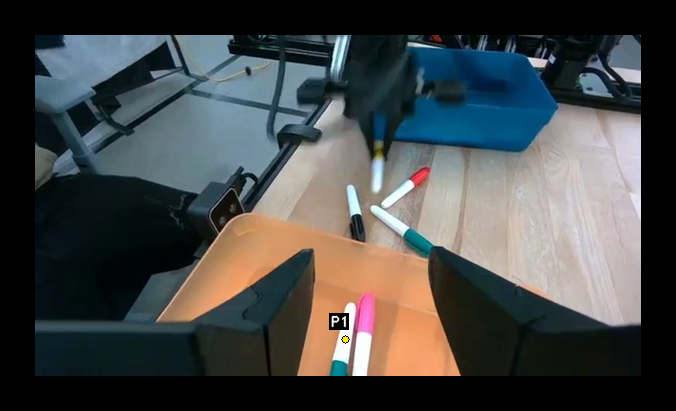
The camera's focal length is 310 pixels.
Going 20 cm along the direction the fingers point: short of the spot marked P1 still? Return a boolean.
false
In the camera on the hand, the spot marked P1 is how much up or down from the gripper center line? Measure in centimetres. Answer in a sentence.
Looking through the wrist camera, the vertical separation between the gripper's forward line and the spot marked P1 is 13 cm down.
